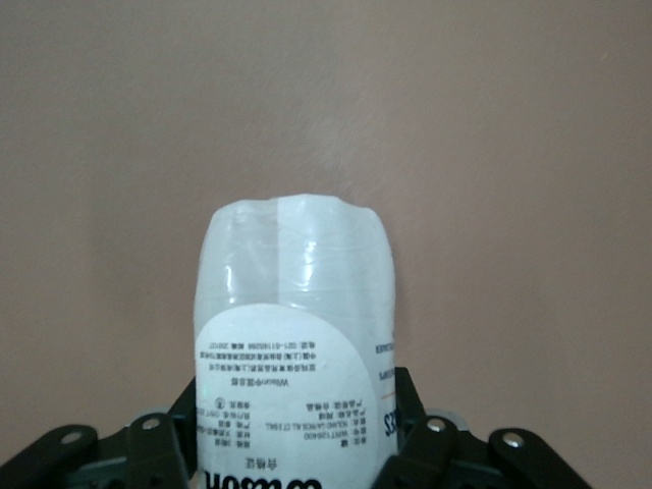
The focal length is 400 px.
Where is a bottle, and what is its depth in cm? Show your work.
Location: (295, 294)
Edges: (196, 342), (392, 341)
Apparent span = sqrt((392 - 196)^2 + (342 - 341)^2) = 196 px
Physical span: about 6.0 cm
Distance from the camera = focal length * physical span / apparent span = 400 * 6.0 / 196 = 12.2 cm
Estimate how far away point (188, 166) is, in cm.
20.3
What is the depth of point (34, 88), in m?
0.21
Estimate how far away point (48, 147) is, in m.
0.20
